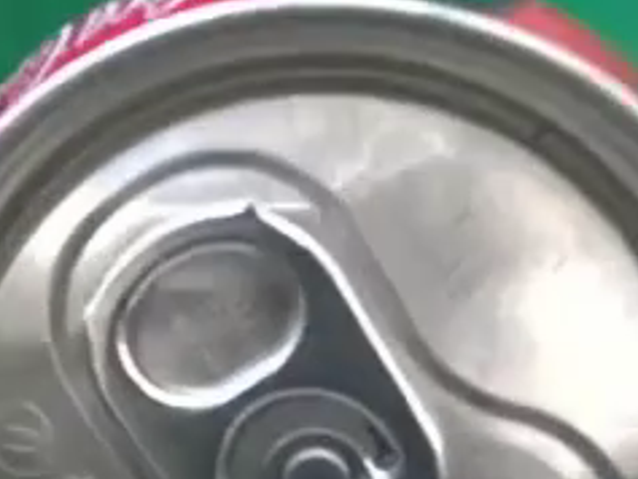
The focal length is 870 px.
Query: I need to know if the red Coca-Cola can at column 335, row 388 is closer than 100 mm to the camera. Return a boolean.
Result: true
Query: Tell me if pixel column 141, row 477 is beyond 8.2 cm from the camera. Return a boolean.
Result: false
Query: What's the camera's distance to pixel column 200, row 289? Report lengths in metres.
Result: ~0.061 m
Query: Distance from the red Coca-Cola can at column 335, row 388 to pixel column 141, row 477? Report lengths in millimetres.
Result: ~15 mm
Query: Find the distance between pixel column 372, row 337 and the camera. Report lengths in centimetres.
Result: ~6.1 cm
